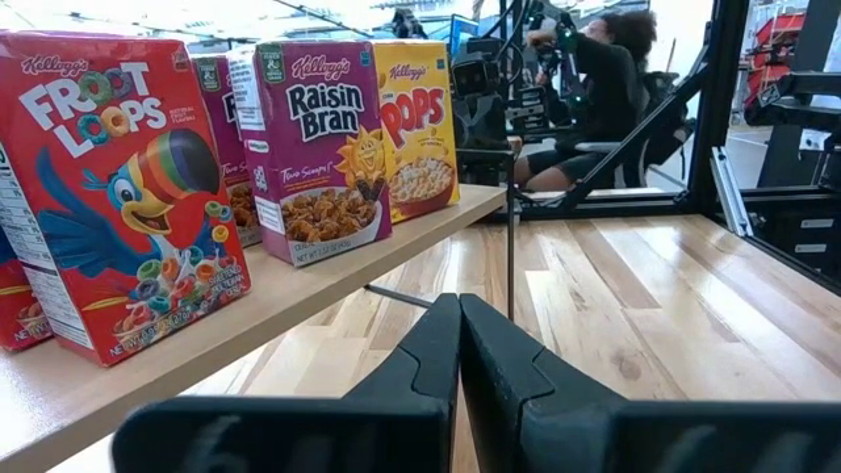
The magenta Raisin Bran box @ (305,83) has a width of 0.079 m.
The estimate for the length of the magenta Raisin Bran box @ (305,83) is 0.118 m.
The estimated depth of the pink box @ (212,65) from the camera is 0.251 m.
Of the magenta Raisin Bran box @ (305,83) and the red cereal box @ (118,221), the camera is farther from the magenta Raisin Bran box.
